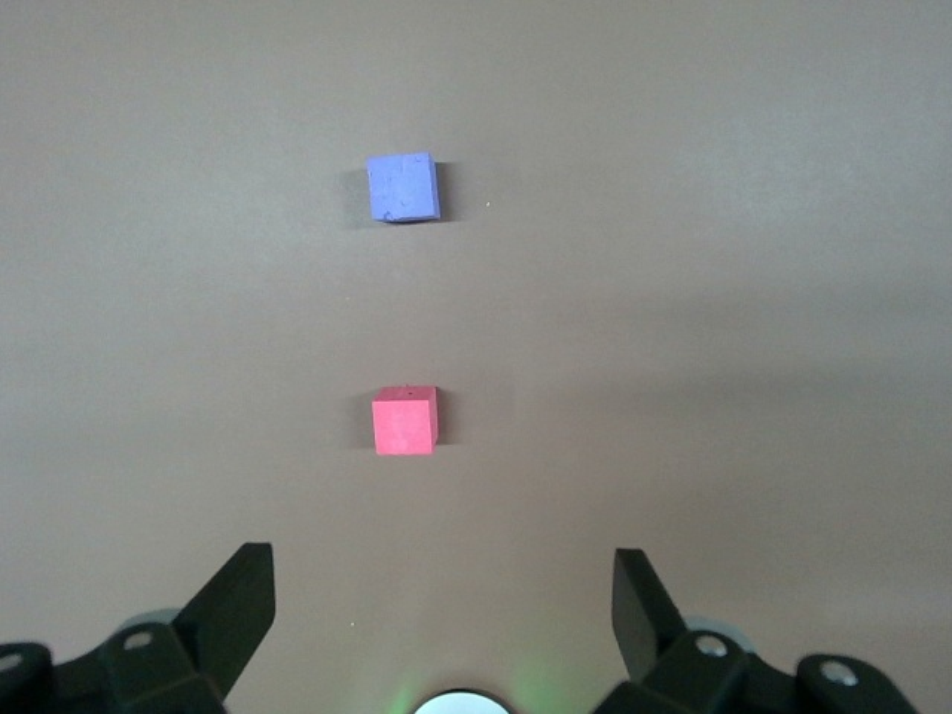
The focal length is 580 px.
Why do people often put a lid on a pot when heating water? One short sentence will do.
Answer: A lid keeps heat in, so the water boils faster.
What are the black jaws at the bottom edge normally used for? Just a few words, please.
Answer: Gripping and picking things up
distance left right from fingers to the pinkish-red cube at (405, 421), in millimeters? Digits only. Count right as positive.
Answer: -69
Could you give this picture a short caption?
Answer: Two colourful cubes awaiting a gripper
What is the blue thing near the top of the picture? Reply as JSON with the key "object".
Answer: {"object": "cube"}
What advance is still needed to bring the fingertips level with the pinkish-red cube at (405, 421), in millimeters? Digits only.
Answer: 436
